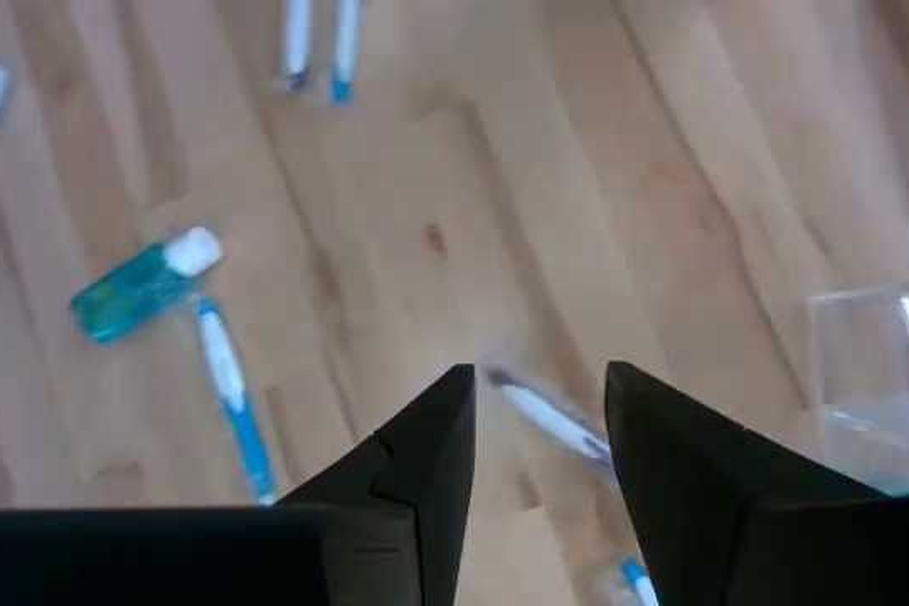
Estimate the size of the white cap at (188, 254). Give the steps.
Physical size ≈ 2.9 cm
Edge pixels: (170, 265), (216, 239)
Size in the image = sqrt((216 - 170)^2 + (265 - 239)^2) = 53 px
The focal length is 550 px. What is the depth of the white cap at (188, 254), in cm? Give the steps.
Distance from the camera = focal length * physical size / size in the image = 550 * 2.9 / 53 = 30.1 cm
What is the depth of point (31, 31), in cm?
35.3
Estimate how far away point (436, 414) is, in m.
0.082
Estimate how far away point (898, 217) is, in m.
0.271
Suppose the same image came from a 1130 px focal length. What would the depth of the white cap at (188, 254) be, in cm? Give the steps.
Distance from the camera = focal length * physical size / size in the image = 1130 * 2.9 / 53 = 61.8 cm
